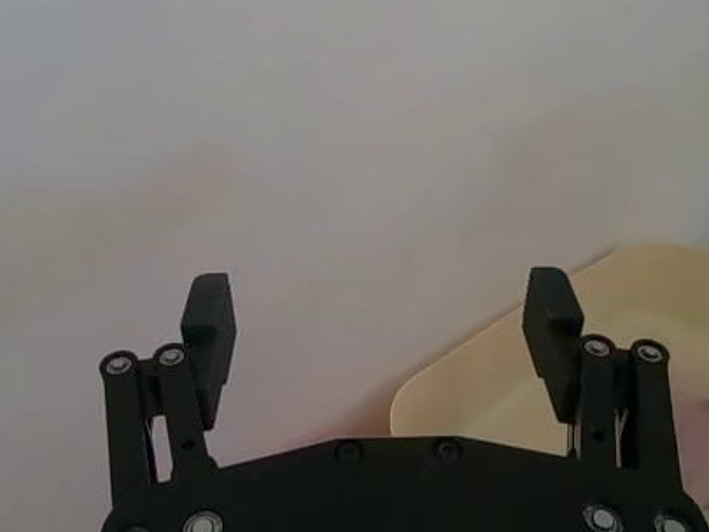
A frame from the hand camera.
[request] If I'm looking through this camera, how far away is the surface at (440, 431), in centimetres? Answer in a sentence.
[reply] Measured from the camera, the surface at (440, 431) is 46.4 centimetres away.
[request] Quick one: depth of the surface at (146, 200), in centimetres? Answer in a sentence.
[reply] The surface at (146, 200) lies at roughly 25.9 centimetres from the camera.
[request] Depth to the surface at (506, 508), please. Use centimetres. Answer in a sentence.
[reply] The camera is separated from the surface at (506, 508) by 10.6 centimetres.
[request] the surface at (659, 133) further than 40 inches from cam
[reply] No.
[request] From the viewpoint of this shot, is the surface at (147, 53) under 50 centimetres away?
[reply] Yes.
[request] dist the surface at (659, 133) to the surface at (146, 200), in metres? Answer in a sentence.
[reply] Measured in 3D, the distance from the surface at (659, 133) to the surface at (146, 200) is 0.424 metres.
